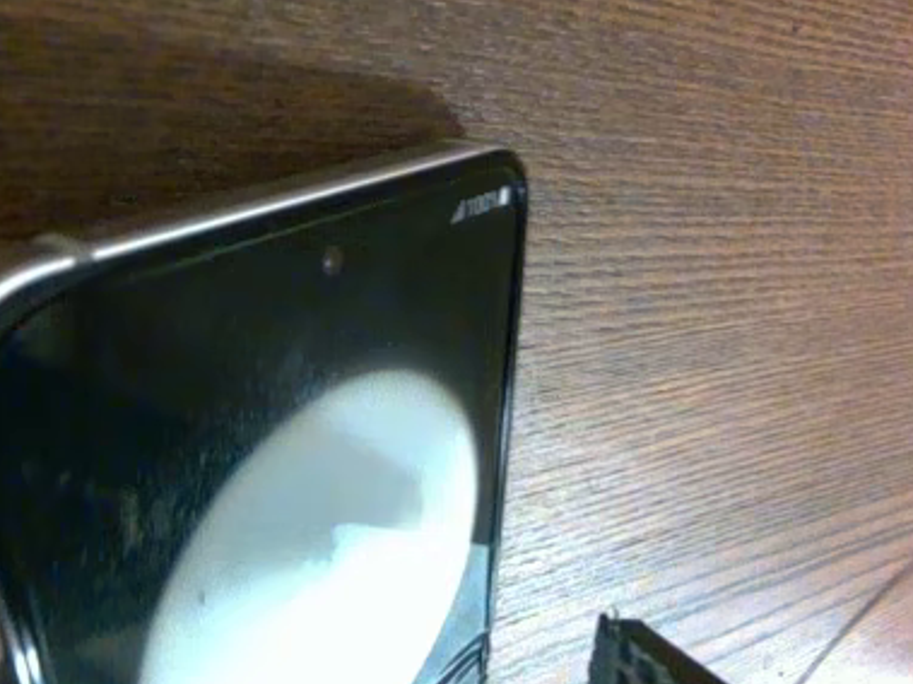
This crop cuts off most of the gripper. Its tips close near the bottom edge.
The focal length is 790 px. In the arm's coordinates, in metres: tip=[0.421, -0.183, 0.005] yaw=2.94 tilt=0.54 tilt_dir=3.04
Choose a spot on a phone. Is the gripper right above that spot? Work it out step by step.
Phone: pixel (210, 376)
Going straight down, the gripper lands at: (340, 629)
Offset right in the picture ≈ -0.016 m
Offset up in the picture ≈ 0.040 m
Picture right, in the arm's axes = (cos(yaw), sin(yaw)) = (cos(2.94), sin(2.94)) = (-0.980, 0.200)
Picture up, in the arm's axes = (-sin(yaw), cos(yaw)) = (-0.200, -0.980)
Move = offset right × picture right + offset up × picture up = -0.016 × (-0.980, 0.200) + 0.040 × (-0.200, -0.980) = (0.008, -0.042) m
Target = tip + move = (0.421, -0.183) + (0.008, -0.042) = (0.429, -0.225) m
Distance to move = √(0.008² + (-0.042)²) = 0.043 m
Lined up (within 0.02 m)? 0.043 ≥ 0.02, so no
